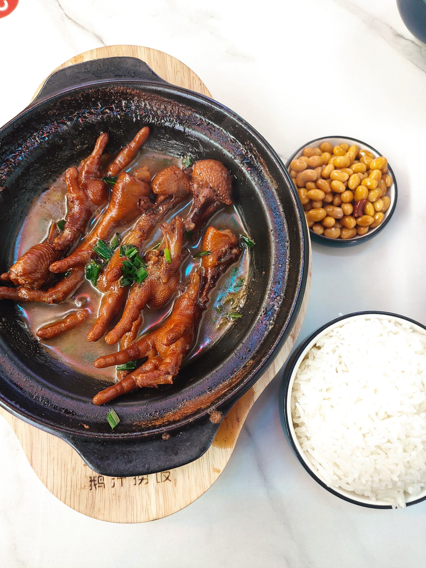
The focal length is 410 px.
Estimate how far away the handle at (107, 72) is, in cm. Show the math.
Edge pixels: (33, 102), (165, 81)
True size ~ 9.6 cm
Apparent size = sqrt((165 - 33)**2 + (102 - 81)**2) = 134 px
Distance from the camera = focal length * true size / apparent size = 410 * 9.6 / 134 = 29.4 cm
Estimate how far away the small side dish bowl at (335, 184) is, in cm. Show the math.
Edge pixels: (294, 185), (397, 185)
True size ~ 8.2 cm
Apparent size = 397 - 294 = 103 px
Distance from the camera = focal length * true size / apparent size = 410 * 8.2 / 103 = 32.6 cm
